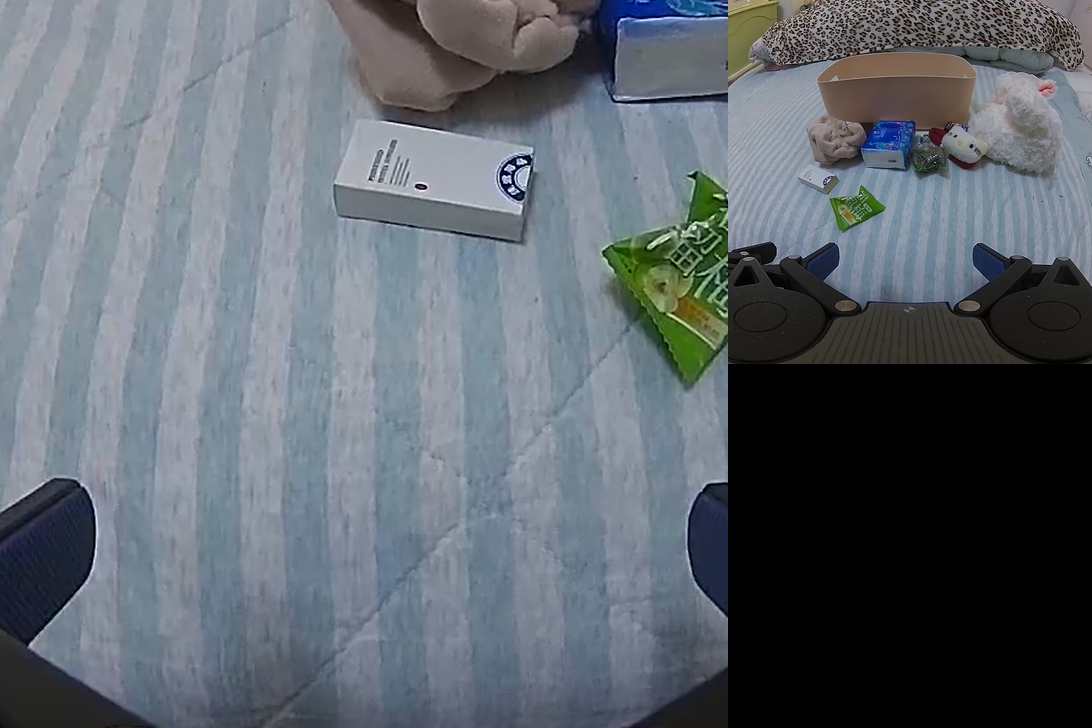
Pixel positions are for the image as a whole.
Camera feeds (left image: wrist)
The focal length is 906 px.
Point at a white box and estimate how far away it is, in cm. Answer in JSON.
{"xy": [435, 182], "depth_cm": 27.5}
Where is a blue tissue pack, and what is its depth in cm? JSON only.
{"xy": [691, 1], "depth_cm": 29.3}
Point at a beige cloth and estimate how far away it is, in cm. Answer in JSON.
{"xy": [464, 1], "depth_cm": 26.5}
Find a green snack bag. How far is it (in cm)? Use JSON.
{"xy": [700, 283], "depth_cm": 25.9}
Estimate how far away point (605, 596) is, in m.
0.219
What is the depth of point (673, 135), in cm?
30.5
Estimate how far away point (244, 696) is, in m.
0.208
